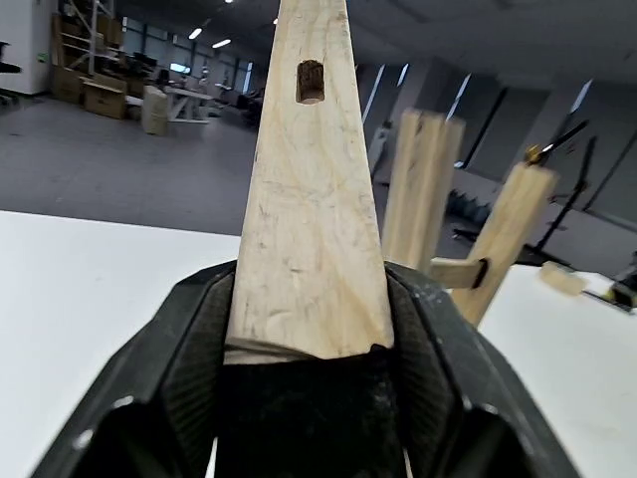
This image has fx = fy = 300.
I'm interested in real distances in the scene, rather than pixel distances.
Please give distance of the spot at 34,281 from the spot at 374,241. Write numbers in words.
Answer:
Thirty-four centimetres
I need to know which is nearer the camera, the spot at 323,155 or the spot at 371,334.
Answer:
The spot at 371,334
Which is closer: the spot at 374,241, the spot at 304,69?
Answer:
The spot at 374,241
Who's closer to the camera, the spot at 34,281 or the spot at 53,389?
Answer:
The spot at 53,389
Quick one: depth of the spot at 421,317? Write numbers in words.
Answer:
Six centimetres
